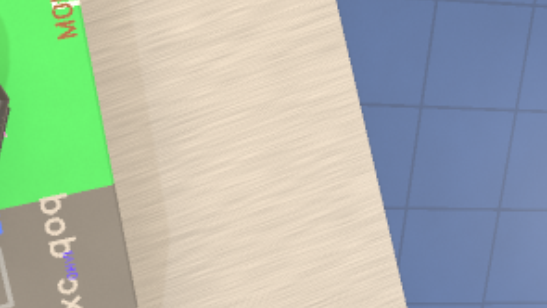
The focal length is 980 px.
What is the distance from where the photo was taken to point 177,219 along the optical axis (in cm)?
30.9

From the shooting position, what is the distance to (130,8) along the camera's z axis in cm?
28.9

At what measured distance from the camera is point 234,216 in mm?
314

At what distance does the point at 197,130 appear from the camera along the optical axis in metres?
0.30

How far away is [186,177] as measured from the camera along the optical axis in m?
0.31

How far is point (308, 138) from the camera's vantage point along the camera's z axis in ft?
1.04
